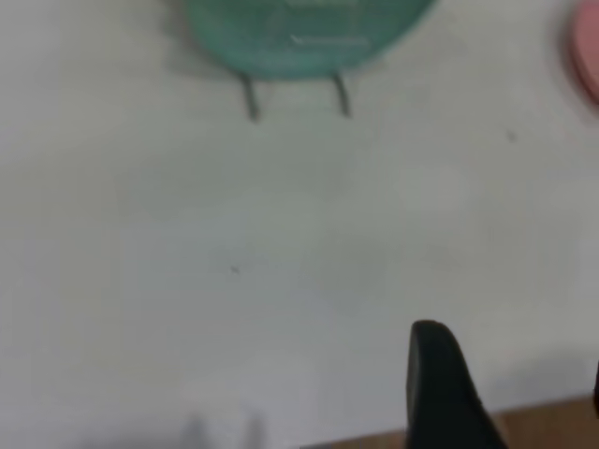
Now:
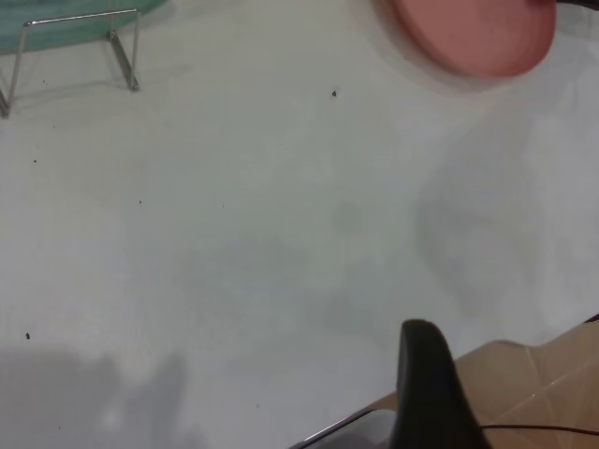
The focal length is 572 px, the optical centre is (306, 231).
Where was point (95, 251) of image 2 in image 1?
[299, 229]
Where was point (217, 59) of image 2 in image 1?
[416, 99]
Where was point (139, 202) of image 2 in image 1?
[337, 199]
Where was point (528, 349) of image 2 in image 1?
out of view
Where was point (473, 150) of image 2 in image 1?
out of view
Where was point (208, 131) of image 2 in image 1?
[400, 153]
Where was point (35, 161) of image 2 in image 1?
[267, 157]
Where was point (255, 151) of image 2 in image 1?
[438, 173]
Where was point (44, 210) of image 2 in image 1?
[267, 192]
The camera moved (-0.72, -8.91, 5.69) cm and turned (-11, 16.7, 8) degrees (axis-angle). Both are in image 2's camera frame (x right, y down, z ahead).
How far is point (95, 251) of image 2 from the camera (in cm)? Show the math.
Same point in image 1: (299, 229)
Lens distortion: small
With the camera's turn undone = (299, 229) rotated by (11, -16.7, -8) degrees = (117, 128)
Shift in y = 128 − 251 = -123 px
Pixels from centre = 128 − 231 = -103 px
Depth = (focal length × move down − pixels from centre × move ahead) / shift = (572 × (-8.91) − (-103) × 5.69) / (-123) = (-5096.52 − (-586.07)) / (-123) = -4510.45 / (-123) = 36.7 cm
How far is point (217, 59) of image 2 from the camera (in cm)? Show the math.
Same point in image 1: (416, 99)
Lens distortion: small
With the camera's turn undone = (416, 99) rotated by (11, -16.7, -8) degrees = (221, -25)
Shift in y = -25 − 59 = -84 px
Pixels from centre = -25 − 231 = -256 px
Depth = (focal length × move down − pixels from centre × move ahead) / shift = (572 × (-8.91) − (-256) × 5.69) / (-84) = (-5096.52 − (-1456.64)) / (-84) = -3639.88 / (-84) = 43.3 cm
